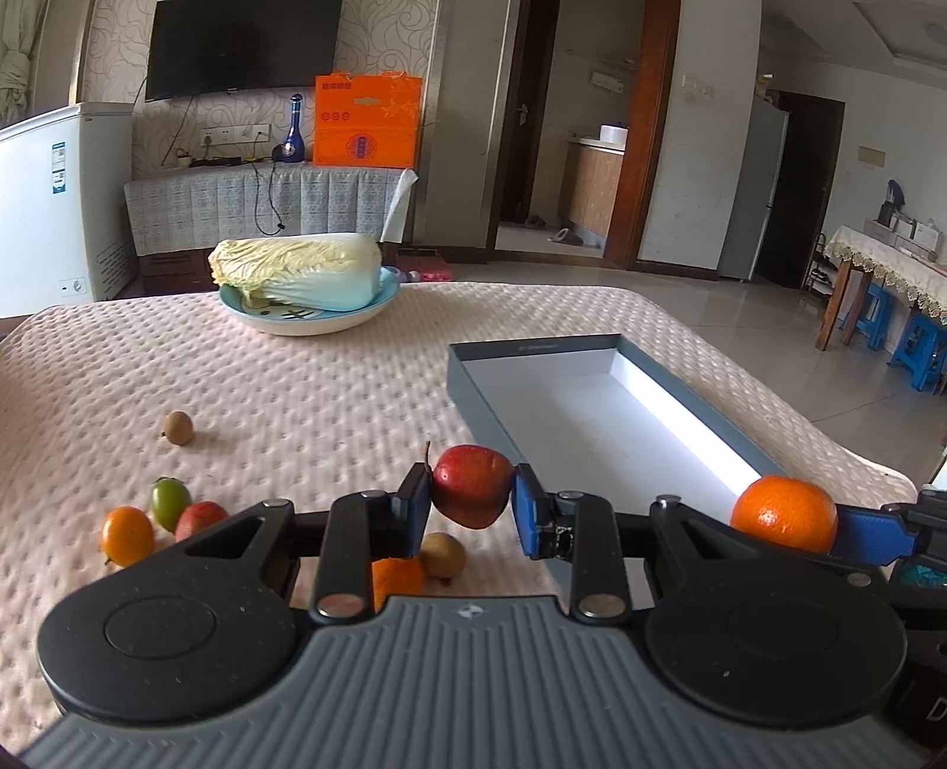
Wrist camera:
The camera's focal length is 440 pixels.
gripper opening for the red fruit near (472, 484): 0.025 m
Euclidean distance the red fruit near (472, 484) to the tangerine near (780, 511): 0.097 m
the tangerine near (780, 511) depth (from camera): 0.101 m
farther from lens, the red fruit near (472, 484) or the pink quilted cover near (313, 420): The pink quilted cover
